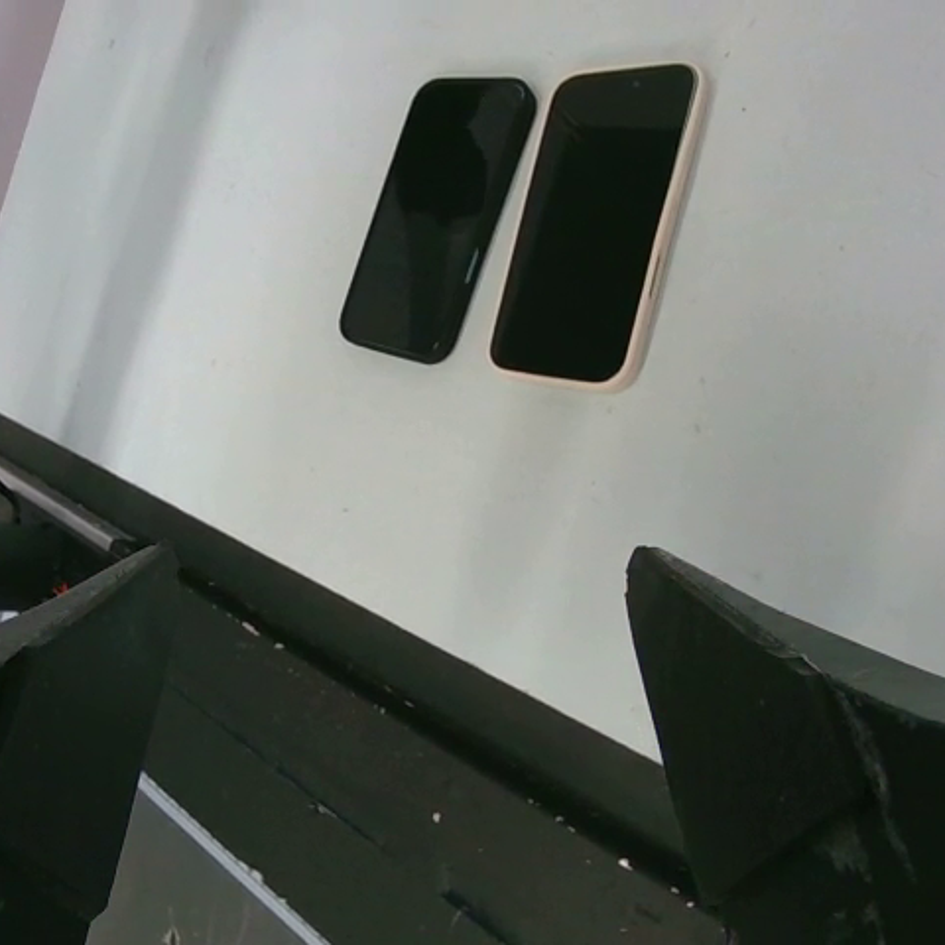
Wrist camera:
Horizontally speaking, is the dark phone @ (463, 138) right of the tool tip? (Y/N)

Y.

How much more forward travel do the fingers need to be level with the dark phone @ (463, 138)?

About 305 millimetres.

